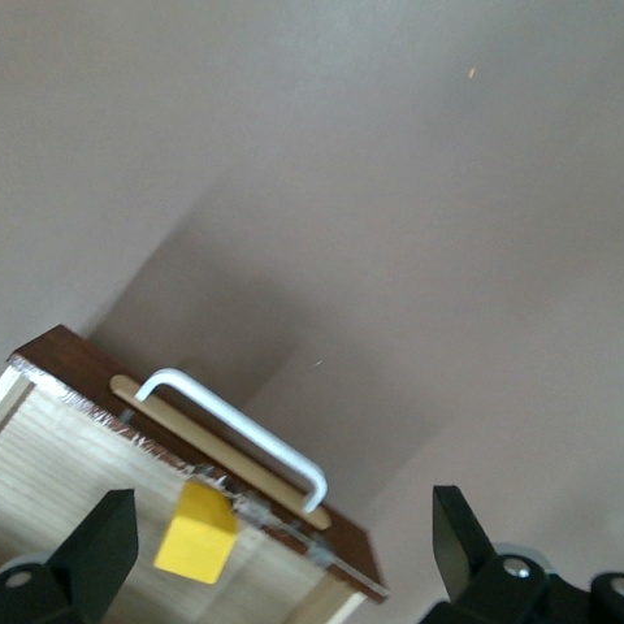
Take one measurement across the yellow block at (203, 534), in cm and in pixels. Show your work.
True size ≈ 5.1 cm
Opposite edges: (170, 521), (233, 546)
Size in pixels = √((233 - 170)² + (546 - 521)²) = 68 px
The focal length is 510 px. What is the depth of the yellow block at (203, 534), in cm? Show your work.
Depth = focal length × true size / size in pixels = 510 × 5.1 / 68 = 38.2 cm
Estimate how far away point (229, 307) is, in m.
0.508
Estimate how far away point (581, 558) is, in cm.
62.0
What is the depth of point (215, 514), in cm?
38.9
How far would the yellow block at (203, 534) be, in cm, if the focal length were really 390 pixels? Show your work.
Depth = focal length × true size / size in pixels = 390 × 5.1 / 68 = 29.2 cm
